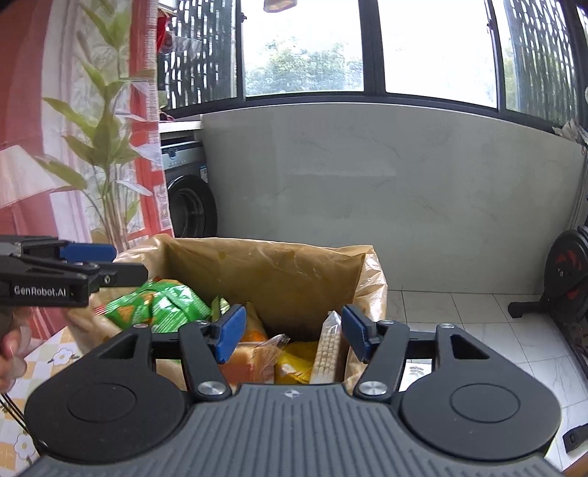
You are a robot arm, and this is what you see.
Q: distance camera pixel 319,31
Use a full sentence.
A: The camera is separated from pixel 319,31 by 1151 mm.
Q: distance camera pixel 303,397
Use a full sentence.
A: The camera is separated from pixel 303,397 by 54 mm.
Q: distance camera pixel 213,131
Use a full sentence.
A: The camera is separated from pixel 213,131 by 1370 mm.
